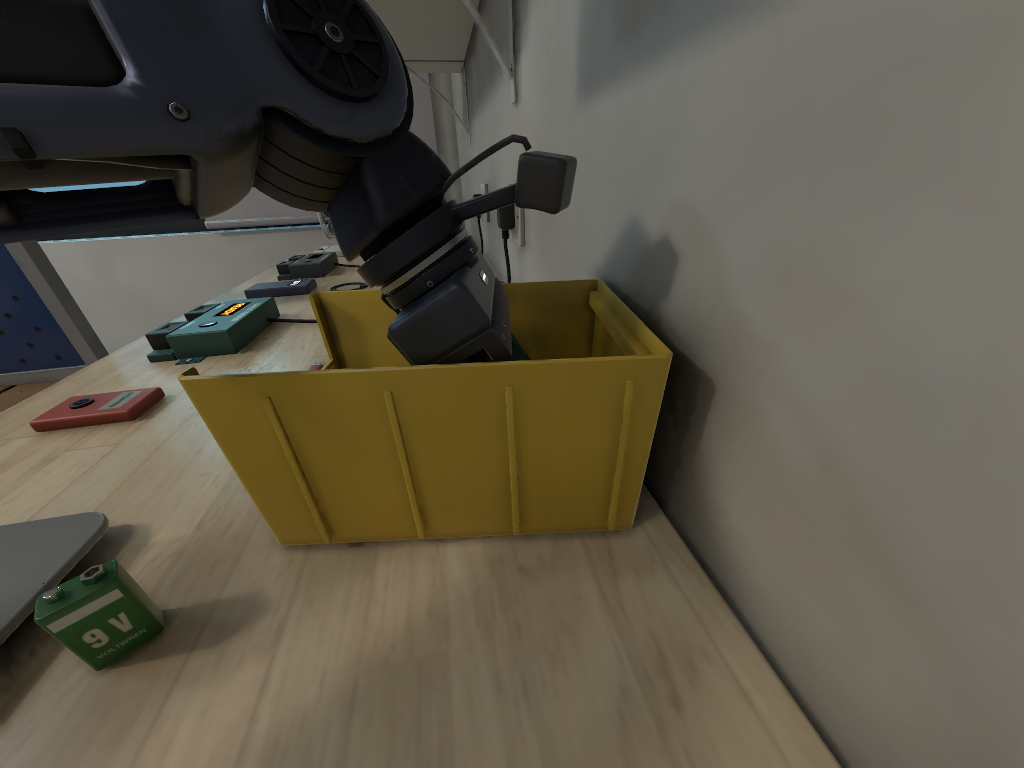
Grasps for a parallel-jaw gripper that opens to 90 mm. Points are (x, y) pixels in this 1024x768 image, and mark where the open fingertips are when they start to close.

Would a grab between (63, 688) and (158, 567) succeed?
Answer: Yes

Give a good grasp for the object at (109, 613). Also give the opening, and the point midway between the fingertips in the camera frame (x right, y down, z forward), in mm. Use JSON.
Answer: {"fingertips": [[67, 673], [152, 577]], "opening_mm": 44, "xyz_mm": [-195, 116, 179]}

